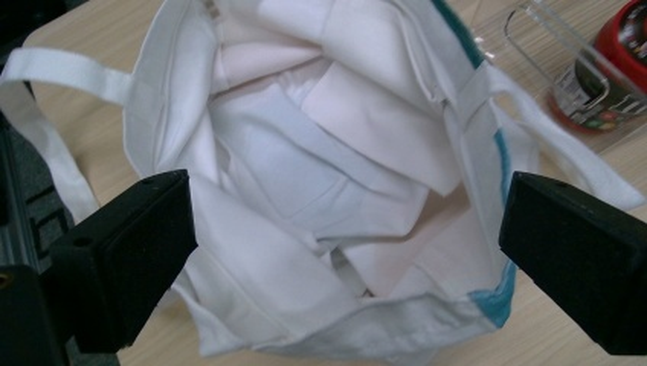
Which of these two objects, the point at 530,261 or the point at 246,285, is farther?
the point at 246,285

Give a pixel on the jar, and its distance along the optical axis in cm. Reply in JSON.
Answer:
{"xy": [603, 75], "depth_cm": 21.0}

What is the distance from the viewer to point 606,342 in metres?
0.068

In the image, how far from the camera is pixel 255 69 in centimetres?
29.0

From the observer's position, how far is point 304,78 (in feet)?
0.991

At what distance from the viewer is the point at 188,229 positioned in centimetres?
9.1

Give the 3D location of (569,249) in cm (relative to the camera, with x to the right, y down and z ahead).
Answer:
(5.5, 1.5, 7.4)

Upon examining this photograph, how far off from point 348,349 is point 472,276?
78 millimetres

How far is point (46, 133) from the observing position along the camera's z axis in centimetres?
29.7

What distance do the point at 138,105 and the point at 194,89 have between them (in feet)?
0.156

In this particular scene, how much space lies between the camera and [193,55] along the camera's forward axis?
0.263 m

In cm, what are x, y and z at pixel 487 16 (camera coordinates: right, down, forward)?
(15.3, -15.6, 30.7)

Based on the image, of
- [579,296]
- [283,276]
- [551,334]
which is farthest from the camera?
[551,334]

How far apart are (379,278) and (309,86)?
0.177 metres

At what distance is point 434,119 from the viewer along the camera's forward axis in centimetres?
26.4

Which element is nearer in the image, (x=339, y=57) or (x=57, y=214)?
(x=339, y=57)

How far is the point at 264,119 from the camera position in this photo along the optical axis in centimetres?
29.1

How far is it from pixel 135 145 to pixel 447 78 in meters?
0.207
